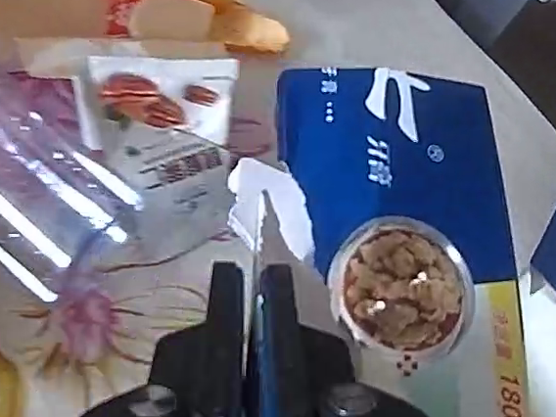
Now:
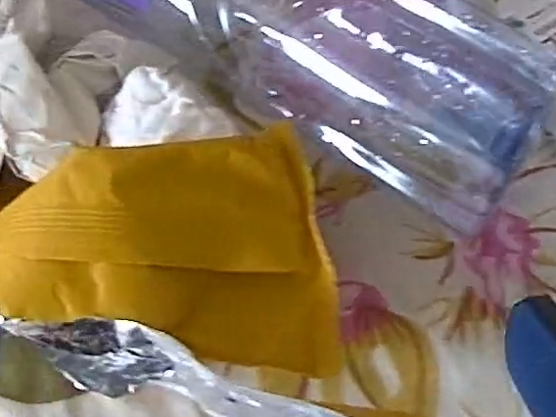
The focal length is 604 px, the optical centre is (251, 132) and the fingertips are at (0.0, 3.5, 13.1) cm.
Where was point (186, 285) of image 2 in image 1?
out of view
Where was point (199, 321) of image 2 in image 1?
out of view
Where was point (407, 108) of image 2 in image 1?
[26, 208]
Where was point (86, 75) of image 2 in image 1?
out of view
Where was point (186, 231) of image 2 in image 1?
out of view
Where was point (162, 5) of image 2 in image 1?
out of view
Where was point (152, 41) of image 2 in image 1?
out of view
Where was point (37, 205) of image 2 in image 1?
out of view
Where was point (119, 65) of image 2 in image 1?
out of view
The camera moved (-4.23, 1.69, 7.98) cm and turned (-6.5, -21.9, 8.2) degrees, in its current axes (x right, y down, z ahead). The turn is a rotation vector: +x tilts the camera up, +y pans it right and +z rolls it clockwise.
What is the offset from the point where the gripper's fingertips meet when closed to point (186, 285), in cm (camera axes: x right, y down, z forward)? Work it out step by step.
Same point in image 1: out of view, so can't triangulate
Depth by eye ≈ 14.3 cm
Right of the camera = (x - centre x) * depth / focal length = (186 - 251) * 14.3 / 604 = -1.5 cm
Down from the camera = (y - centre y) * depth / focal length = (285 - 132) * 14.3 / 604 = 3.6 cm
From the fingertips = (right, down, depth) - fingertips = (-1.5, 3.6, 14.3) - (0.0, 3.5, 13.1) = (-1.5, 0.1, 1.2) cm
Would closing now pinch that exact spot? maybe
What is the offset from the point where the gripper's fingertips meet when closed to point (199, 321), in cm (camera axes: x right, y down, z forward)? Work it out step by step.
Same point in image 1: out of view, so can't triangulate
Depth by eye ≈ 14.4 cm
Right of the camera ≈ -1.3 cm
Down from the camera ≈ 4.7 cm
From the fingertips = (right, down, depth) - fingertips = (-1.3, 4.7, 14.4) - (0.0, 3.5, 13.1) = (-1.3, 1.2, 1.3) cm
Would closing now pinch that exact spot? maybe
